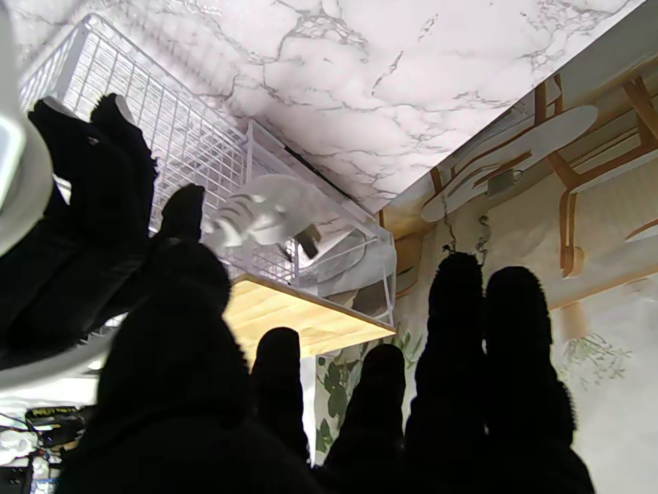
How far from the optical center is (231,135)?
0.41 m

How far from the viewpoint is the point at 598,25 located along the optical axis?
1.056 feet

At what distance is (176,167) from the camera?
452 millimetres

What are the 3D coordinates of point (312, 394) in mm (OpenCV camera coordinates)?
(-44, 394, 993)

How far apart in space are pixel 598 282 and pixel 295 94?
44.6 cm

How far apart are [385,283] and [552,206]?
44.0 cm

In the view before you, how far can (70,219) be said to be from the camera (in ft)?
0.43

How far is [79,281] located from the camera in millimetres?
131

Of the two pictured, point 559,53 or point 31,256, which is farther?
point 559,53

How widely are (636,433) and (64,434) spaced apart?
239.4 centimetres

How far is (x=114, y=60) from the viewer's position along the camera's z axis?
33.4cm

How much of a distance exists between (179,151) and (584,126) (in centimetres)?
65.1

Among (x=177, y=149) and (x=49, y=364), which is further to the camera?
(x=177, y=149)

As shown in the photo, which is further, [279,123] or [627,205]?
[627,205]

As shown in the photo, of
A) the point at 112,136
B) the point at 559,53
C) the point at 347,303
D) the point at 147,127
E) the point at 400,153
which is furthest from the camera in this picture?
the point at 347,303

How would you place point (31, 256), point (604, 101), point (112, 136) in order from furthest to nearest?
point (604, 101)
point (112, 136)
point (31, 256)

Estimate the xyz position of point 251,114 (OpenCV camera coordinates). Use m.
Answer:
(-0.078, -0.134, 0.393)

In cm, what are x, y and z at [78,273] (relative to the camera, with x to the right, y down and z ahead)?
(-8.3, 0.9, 13.0)

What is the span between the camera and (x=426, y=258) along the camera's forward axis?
83.6 centimetres

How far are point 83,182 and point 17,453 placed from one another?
2.21 metres

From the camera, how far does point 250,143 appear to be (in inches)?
15.01

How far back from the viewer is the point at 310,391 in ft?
3.27

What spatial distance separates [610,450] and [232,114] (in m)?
0.55
